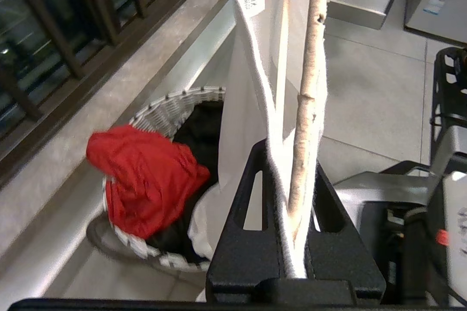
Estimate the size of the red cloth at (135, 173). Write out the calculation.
Physical size ≈ 20.3 cm
Opposite edges: (89, 139), (182, 209)
Size in pixels = √((182 − 89)² + (209 − 139)²) = 116 px
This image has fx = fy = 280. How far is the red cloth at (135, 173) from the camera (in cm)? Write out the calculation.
Depth = focal length × physical size / size in pixels = 280 × 20.3 / 116 = 49.0 cm
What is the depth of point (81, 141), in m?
0.606
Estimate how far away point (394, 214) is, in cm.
69.5
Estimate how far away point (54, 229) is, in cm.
57.6
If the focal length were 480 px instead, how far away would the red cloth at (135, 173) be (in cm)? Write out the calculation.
Depth = focal length × physical size / size in pixels = 480 × 20.3 / 116 = 84.0 cm
